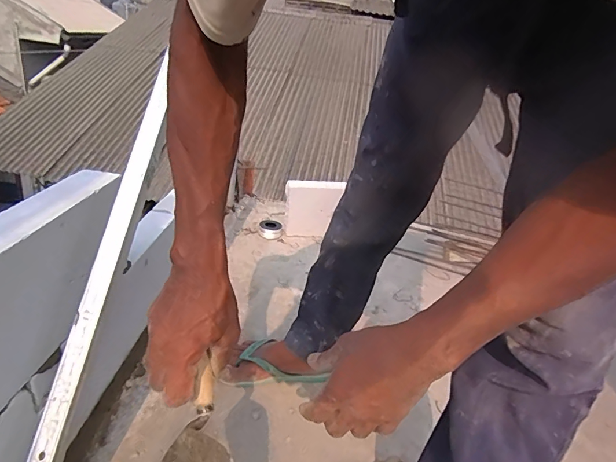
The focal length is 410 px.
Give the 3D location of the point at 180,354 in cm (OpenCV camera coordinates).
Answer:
(-12.0, 11.5, 37.6)

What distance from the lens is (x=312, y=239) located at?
153.2 cm

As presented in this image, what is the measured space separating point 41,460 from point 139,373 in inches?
13.89

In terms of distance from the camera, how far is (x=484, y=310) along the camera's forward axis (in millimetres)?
363

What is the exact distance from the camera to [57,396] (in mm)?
522

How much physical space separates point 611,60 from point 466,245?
1.161 meters

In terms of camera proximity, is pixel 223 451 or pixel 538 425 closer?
pixel 223 451

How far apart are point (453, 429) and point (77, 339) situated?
49.1 centimetres

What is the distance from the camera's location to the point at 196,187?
388mm

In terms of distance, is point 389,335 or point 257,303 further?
point 257,303

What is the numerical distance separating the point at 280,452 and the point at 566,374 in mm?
523

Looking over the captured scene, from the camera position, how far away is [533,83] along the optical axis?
0.475 meters

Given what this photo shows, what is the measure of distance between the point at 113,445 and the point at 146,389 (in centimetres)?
12.7

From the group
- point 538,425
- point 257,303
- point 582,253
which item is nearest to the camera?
point 582,253

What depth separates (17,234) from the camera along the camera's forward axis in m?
0.476

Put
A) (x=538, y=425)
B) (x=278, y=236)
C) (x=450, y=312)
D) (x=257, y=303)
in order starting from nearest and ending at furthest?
(x=450, y=312) < (x=538, y=425) < (x=257, y=303) < (x=278, y=236)

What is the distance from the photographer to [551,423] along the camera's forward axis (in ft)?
1.361

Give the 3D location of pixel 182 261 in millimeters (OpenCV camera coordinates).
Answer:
(-126, 30, 399)

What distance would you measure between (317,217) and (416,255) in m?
0.388

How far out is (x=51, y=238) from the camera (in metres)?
0.524

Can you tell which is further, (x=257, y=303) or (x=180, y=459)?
(x=257, y=303)

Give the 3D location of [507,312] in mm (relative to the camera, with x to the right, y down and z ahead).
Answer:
(166, 68, 364)

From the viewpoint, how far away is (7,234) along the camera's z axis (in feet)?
1.546
